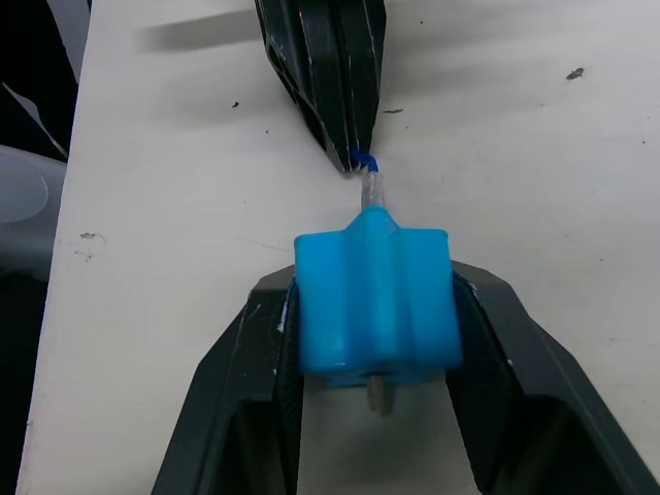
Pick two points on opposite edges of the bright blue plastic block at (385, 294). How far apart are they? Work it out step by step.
Physical size ≈ 3.0 cm
Endpoints: (299, 299), (451, 291)
Apparent size = √((451 - 299)² + (299 - 291)²) = 152 px
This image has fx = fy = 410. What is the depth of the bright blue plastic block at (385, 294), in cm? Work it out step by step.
Depth = focal length · physical size / apparent size = 410 · 3.0 / 152 = 8.1 cm
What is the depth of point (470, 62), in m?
0.136
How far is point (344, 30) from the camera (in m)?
0.108
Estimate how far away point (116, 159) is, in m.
0.125
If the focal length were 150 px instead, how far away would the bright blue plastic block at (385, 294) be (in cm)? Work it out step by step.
Depth = focal length · physical size / apparent size = 150 · 3.0 / 152 = 3.0 cm
